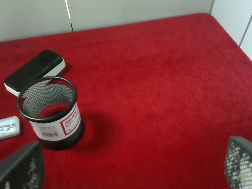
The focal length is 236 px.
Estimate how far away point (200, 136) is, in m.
0.42
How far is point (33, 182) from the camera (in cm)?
10.5
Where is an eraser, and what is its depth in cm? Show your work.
Pixel: (33, 70)
Edges: (9, 91), (60, 55)
Apparent size = sqrt((60 - 9)**2 + (91 - 55)**2) = 62 px
Real size ~ 12.8 cm
Distance = focal length * real size / apparent size = 236 * 12.8 / 62 = 48.7 cm
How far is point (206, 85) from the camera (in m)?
0.50
